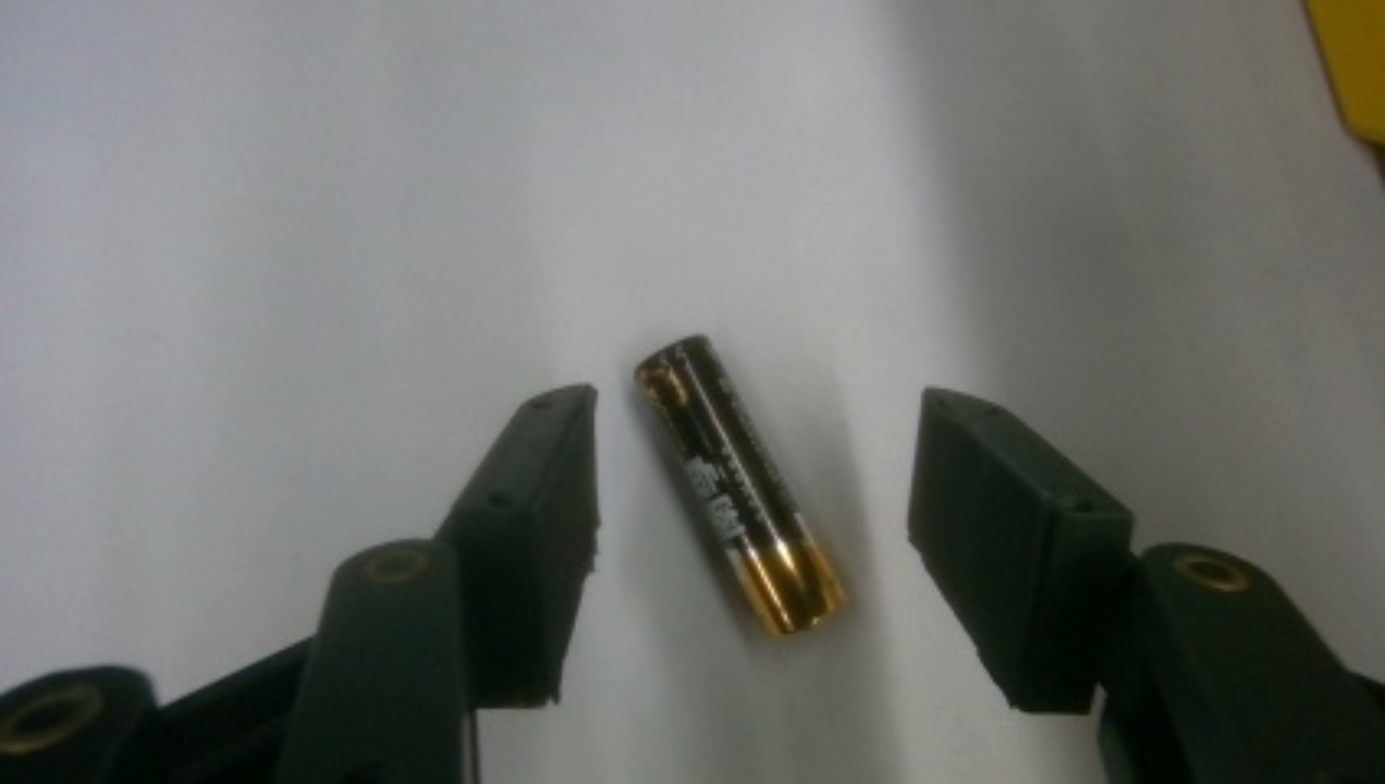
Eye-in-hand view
What's the z-distance of the battery located at x=739, y=481 from the camera, in centimeters? Digits only. Answer: 10.9
Tell me how wide the battery located at x=739, y=481 is. In centimeters, please. Digits only. Answer: 1.2
What's the end-to-end length of the battery located at x=739, y=481, in centimeters? Digits only. Answer: 4.9
